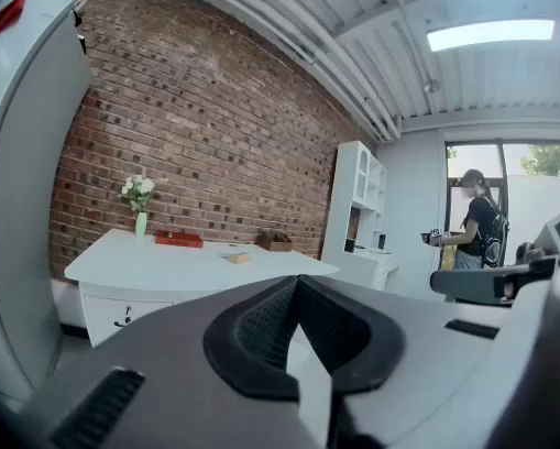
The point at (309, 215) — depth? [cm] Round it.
160 cm.
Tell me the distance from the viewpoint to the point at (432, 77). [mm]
970 mm.
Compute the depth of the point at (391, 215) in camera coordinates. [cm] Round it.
211 cm.
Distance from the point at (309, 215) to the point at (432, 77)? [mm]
2220 mm.
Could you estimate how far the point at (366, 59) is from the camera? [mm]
1147 mm.
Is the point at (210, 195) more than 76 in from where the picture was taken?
Nope.
